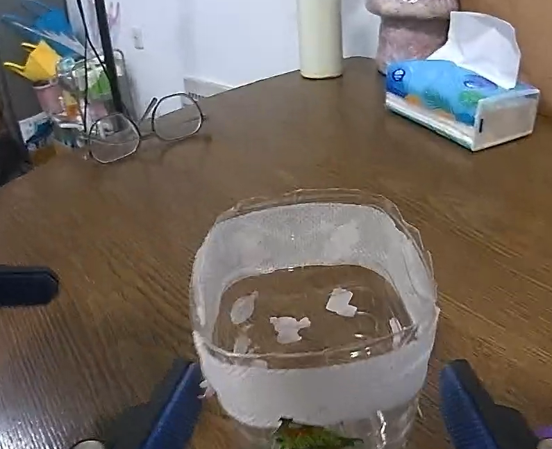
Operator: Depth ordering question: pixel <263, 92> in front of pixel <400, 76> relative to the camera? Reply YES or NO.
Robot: NO
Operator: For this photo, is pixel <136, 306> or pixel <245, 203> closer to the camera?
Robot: Pixel <136, 306>
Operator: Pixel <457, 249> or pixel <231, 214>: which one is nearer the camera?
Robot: Pixel <457, 249>
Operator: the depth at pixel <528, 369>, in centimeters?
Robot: 17.1 centimeters
